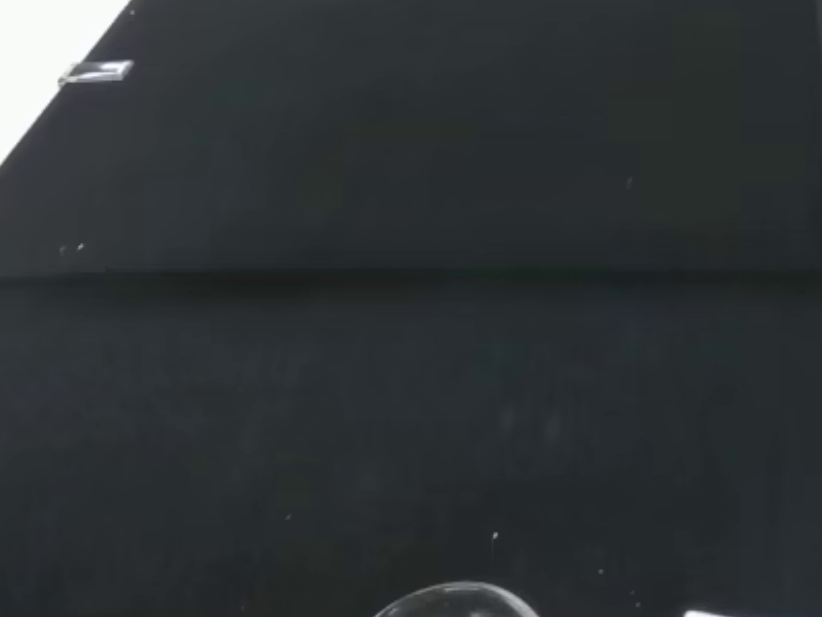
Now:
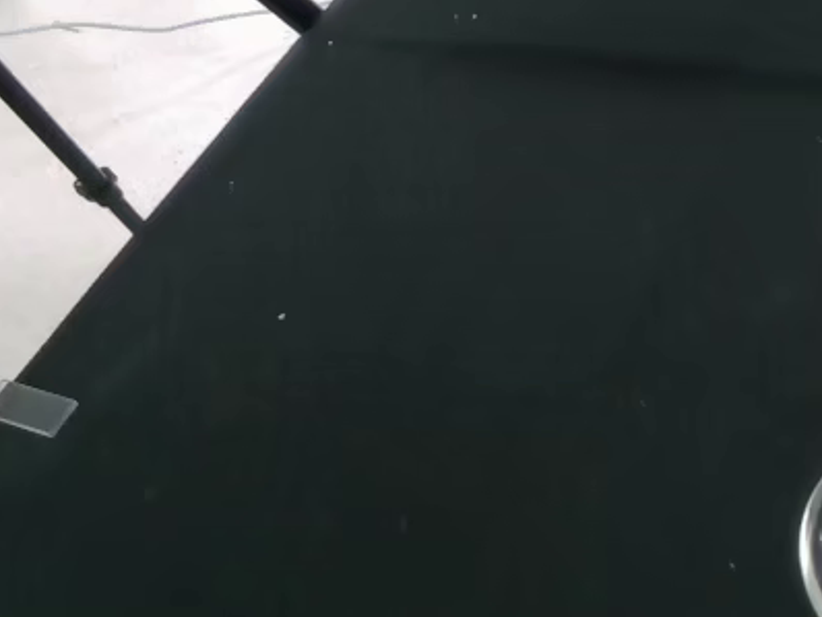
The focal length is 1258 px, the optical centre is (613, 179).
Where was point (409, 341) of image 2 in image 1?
[10, 583]
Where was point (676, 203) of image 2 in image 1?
[271, 406]
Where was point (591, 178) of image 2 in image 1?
[192, 393]
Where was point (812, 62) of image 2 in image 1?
[396, 257]
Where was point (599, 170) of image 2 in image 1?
[200, 384]
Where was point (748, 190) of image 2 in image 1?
[338, 385]
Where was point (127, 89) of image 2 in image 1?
out of view
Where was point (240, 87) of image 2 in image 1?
out of view
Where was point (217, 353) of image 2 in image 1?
out of view
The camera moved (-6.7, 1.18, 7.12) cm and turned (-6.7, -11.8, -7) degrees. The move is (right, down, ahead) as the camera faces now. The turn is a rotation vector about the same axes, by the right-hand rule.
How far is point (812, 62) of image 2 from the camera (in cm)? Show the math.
Same point in image 1: (396, 257)
Lens distortion: small
With the camera's turn undone = (396, 257) rotated by (6.7, 11.8, 7) degrees = (658, 99)
Shift in x = 658 - 812 = -154 px
Pixels from centre = 658 - 613 = 45 px
Depth = (focal length · move right - pixels from centre · move ahead) / shift = (1258 · (-6.7) - 45 · 7.12) / (-154) = (-8428.6 - 320.4) / (-154) = -8749 / (-154) = 56.8 cm
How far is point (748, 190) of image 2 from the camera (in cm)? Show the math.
Same point in image 1: (338, 385)
Lens distortion: small
With the camera's turn undone = (338, 385) rotated by (6.7, 11.8, 7) degrees = (589, 215)
Shift in x = 589 - 748 = -159 px
Pixels from centre = 589 - 613 = -24 px
Depth = (focal length · move right - pixels from centre · move ahead) / shift = (1258 · (-6.7) - (-24) · 7.12) / (-159) = (-8428.6 - (-170.88)) / (-159) = -8257.72 / (-159) = 51.9 cm
